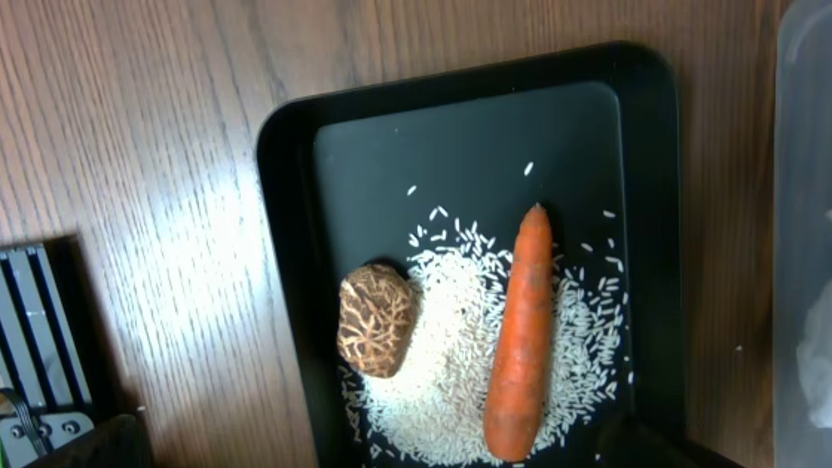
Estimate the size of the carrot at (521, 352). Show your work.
Physical span ≈ 13.7 cm
Edges: (507, 461), (540, 206)
Apparent span = sqrt((540 - 507)^2 + (461 - 206)^2) = 257 px
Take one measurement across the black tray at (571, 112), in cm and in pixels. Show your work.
Physical span ≈ 18.9 cm
Edges: (296, 343), (679, 274)
Apparent span = sqrt((679 - 296)^2 + (343 - 274)^2) = 389 px
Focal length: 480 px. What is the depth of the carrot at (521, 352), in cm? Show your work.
Depth = focal length * physical span / apparent span = 480 * 13.7 / 257 = 25.6 cm
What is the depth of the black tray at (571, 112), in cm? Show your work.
Depth = focal length * physical span / apparent span = 480 * 18.9 / 389 = 23.3 cm
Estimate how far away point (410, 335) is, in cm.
26.8
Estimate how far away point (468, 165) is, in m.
0.251
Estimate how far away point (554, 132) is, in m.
0.242
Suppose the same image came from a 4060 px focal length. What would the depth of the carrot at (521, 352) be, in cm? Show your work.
Depth = focal length * physical span / apparent span = 4060 * 13.7 / 257 = 216.4 cm
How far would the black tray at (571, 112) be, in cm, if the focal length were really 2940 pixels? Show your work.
Depth = focal length * physical span / apparent span = 2940 * 18.9 / 389 = 142.8 cm
